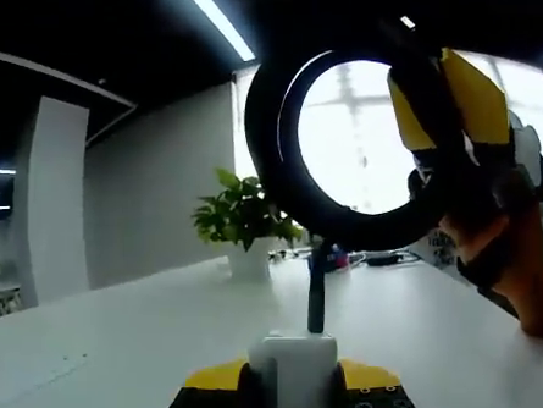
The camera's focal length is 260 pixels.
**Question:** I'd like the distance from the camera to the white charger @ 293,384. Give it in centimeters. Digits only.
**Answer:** 8.0

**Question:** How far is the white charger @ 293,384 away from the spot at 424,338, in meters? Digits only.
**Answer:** 0.253

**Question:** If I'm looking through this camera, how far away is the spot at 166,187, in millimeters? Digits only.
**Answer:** 2637

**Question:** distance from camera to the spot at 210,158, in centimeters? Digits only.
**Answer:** 253.2

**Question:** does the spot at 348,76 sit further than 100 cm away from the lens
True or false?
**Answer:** True.

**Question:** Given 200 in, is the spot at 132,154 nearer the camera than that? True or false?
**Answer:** True.

